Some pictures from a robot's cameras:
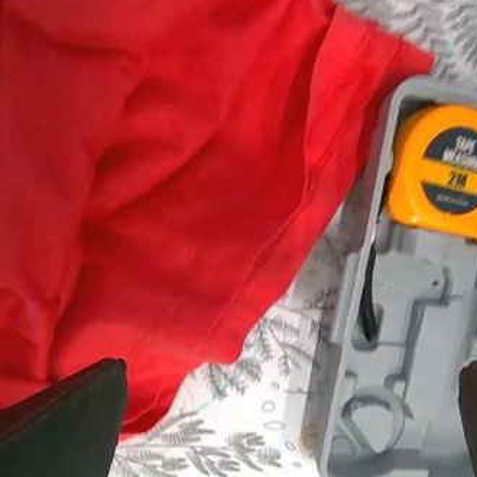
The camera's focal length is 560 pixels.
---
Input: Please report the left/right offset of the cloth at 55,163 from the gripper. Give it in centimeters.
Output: left 8.3 cm
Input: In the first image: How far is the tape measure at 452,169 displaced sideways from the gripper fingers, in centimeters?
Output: right 7.3 cm
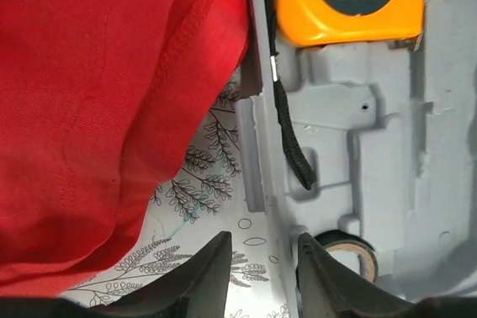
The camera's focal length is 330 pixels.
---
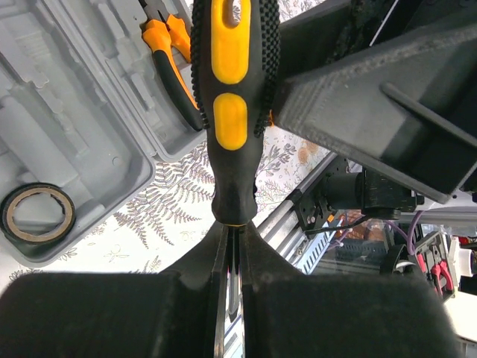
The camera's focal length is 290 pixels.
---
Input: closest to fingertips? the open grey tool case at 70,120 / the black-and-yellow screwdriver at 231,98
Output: the black-and-yellow screwdriver
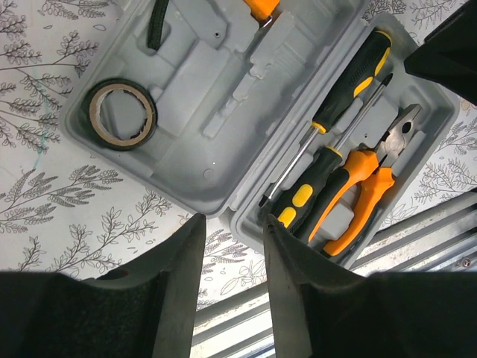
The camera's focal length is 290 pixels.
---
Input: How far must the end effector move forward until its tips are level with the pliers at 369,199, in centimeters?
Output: 6.4 cm
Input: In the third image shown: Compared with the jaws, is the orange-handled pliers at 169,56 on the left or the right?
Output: left
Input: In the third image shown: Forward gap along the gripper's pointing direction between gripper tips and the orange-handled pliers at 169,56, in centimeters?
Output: 18.3 cm
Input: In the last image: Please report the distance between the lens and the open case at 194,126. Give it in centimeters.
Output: 21.0 cm
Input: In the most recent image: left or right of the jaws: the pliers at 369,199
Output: right
